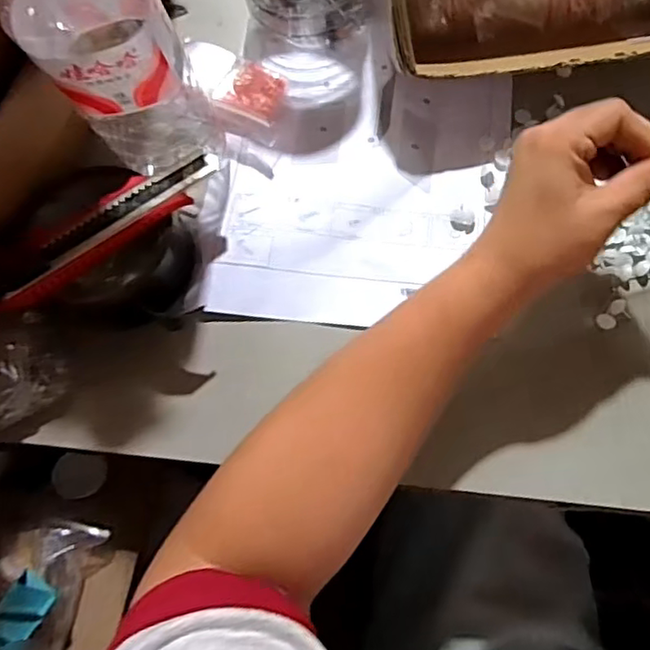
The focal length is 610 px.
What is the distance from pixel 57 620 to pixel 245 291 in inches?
9.08

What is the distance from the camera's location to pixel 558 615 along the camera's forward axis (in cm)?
48.2

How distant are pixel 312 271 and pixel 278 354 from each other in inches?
2.21

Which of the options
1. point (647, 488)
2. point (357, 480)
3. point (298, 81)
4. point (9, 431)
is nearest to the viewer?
point (357, 480)

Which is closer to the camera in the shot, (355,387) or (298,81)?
(355,387)

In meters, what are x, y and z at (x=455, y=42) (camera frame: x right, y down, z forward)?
(0.098, -0.215, 0.422)

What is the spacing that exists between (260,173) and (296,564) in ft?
0.802

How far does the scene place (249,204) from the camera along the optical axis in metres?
0.416

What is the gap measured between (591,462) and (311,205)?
0.238 m

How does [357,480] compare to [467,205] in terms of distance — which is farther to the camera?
[467,205]

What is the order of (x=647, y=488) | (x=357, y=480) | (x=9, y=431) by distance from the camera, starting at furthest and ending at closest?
(x=9, y=431) > (x=647, y=488) > (x=357, y=480)

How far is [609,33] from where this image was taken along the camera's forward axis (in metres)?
0.412

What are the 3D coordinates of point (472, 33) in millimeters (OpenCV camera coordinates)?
(110, -220, 417)

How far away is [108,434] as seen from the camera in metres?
0.398

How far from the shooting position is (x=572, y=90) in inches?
16.19

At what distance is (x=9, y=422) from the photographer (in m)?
0.393

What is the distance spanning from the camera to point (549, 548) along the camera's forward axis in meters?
0.479

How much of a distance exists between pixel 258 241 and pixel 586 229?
0.212 meters

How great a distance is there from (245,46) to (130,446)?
0.957 feet

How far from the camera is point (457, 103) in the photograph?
42.1 cm

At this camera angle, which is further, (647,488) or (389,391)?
(647,488)

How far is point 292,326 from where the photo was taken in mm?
397

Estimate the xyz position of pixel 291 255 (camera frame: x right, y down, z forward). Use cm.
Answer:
(-2.0, -4.8, 40.2)
